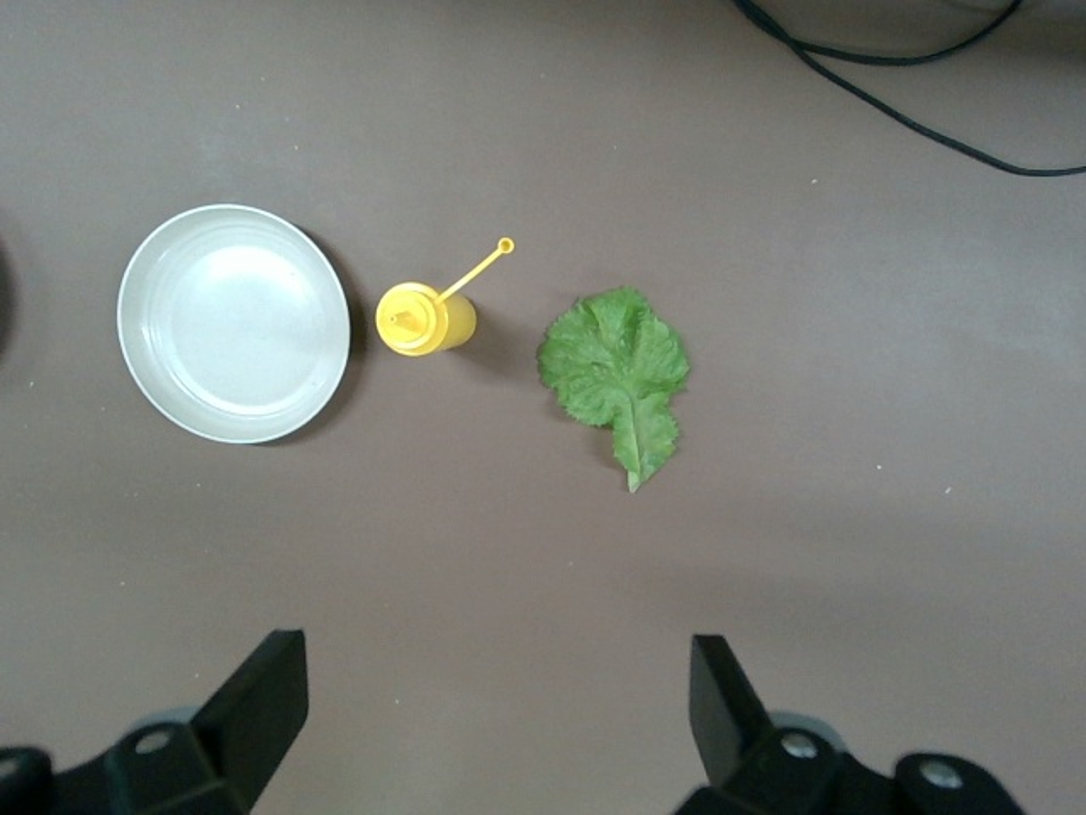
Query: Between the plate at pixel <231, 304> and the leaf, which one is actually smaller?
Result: The leaf.
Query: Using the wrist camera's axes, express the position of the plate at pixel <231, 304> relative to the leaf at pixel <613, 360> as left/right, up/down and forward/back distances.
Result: Left 0.326 m / up 0.050 m / forward 0.018 m.
